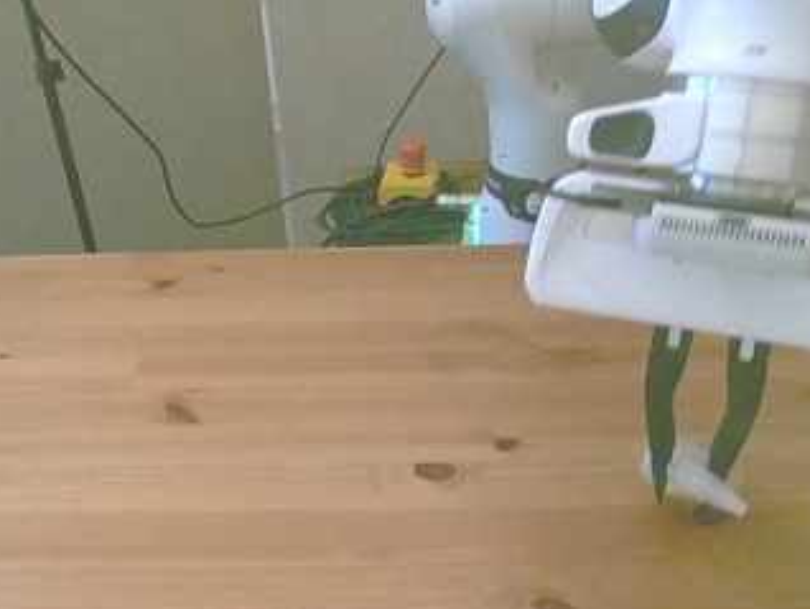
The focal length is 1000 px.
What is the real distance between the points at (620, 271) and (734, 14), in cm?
13.5
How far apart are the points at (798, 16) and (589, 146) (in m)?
0.11
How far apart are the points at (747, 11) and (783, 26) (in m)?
0.02
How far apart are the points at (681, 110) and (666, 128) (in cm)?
1.1
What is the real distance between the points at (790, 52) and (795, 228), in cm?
8.5
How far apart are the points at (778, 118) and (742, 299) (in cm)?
9.3
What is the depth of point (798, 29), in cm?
44.8
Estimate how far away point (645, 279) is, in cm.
51.2
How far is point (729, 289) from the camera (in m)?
0.50
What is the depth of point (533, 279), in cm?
53.0
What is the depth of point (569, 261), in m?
0.52
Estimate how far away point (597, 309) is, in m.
0.52
